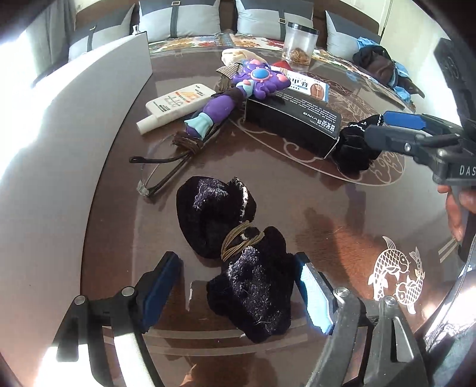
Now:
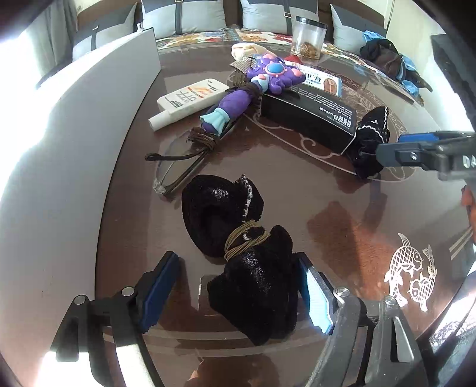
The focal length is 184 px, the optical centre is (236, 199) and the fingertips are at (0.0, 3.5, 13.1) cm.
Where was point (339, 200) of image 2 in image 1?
[321, 204]
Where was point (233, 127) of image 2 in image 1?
[218, 132]
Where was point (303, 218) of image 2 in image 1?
[286, 222]
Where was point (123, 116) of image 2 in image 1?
[113, 119]
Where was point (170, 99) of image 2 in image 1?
[158, 104]
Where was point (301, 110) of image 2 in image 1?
[284, 114]
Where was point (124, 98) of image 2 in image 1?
[114, 101]
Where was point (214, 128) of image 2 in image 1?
[198, 132]
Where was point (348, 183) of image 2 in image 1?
[331, 187]
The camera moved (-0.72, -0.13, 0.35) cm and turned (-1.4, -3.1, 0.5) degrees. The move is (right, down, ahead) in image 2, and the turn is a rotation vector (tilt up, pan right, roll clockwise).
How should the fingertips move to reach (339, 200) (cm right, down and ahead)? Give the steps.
Same point in image 1: (321, 204)
Lens distortion: too large to triangulate
Estimated depth ≈ 14.7 cm
Right of the camera ≈ 9.2 cm
Down from the camera ≈ 0.1 cm
From the fingertips = (right, down, depth) − fingertips = (9.2, 0.1, 14.7) − (0.0, 3.5, 13.1) = (9.2, -3.4, 1.6) cm
Would closing now pinch that exact spot? no
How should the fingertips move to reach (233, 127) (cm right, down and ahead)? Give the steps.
Same point in image 1: (218, 132)
Lens distortion: small
Without the rotation = (218, 132) rotated by (1.4, 3.1, -0.5) degrees = (227, 127)
Shift in x = 227 − 233 = -6 px, too small to triangulate
Estimated depth ≈ 18.3 cm
Right of the camera ≈ -0.3 cm
Down from the camera ≈ -7.5 cm
From the fingertips = (right, down, depth) − fingertips = (-0.3, -7.5, 18.3) − (0.0, 3.5, 13.1) = (-0.3, -11.0, 5.2) cm
Would closing now pinch that exact spot? no
